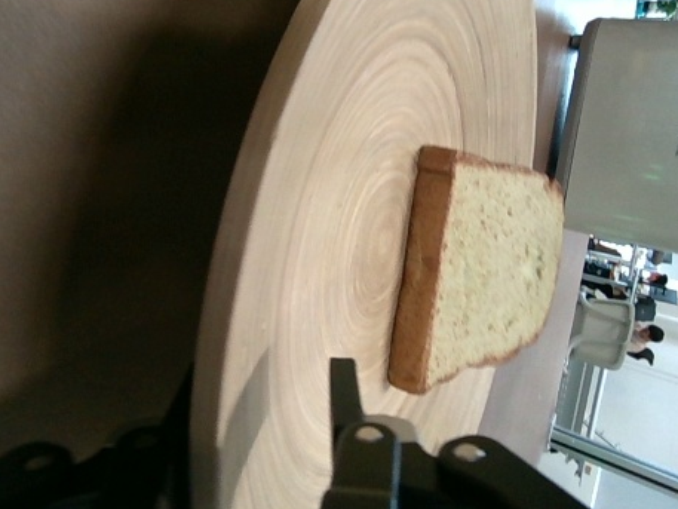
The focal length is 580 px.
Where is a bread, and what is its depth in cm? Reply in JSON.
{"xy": [487, 220], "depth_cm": 28.5}
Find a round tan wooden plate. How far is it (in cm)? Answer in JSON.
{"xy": [407, 49], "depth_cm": 22.5}
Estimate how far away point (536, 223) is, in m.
0.335
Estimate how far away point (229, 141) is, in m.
0.174
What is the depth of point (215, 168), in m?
0.171
